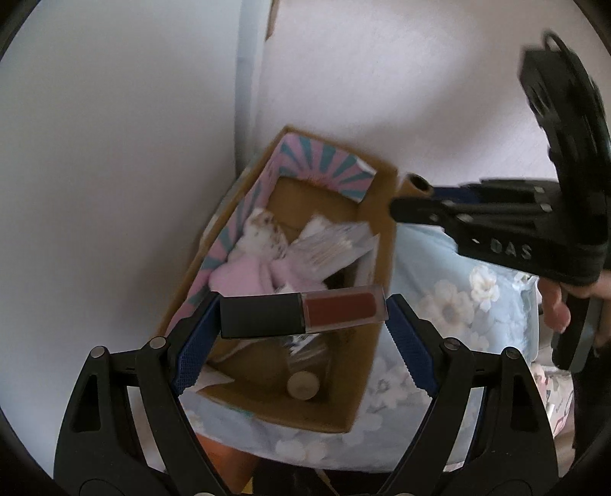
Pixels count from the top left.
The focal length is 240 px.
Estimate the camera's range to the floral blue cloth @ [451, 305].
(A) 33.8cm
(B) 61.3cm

(A)

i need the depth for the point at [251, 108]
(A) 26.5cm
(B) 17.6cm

(A)

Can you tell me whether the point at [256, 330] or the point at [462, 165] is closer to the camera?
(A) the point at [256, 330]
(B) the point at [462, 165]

(A)

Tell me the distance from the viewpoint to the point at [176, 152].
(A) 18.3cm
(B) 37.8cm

(A)

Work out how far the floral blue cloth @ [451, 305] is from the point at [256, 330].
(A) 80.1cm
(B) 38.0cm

(B)

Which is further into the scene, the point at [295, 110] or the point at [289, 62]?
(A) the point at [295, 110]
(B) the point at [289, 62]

(A)

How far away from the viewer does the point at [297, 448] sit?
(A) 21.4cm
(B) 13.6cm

(A)

